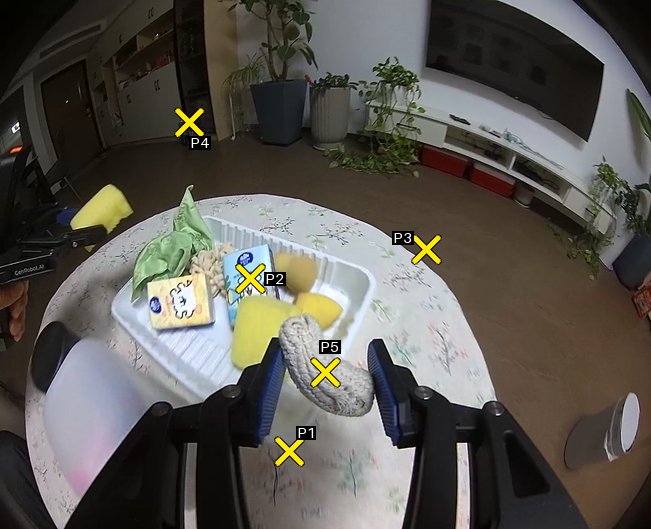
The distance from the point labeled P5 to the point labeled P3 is 1034 mm.
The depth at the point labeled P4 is 1785 mm.
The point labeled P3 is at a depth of 1017 mm.
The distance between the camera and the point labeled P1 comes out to 175 mm.
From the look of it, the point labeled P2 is 234 mm from the camera.
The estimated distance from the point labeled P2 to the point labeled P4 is 2538 mm.
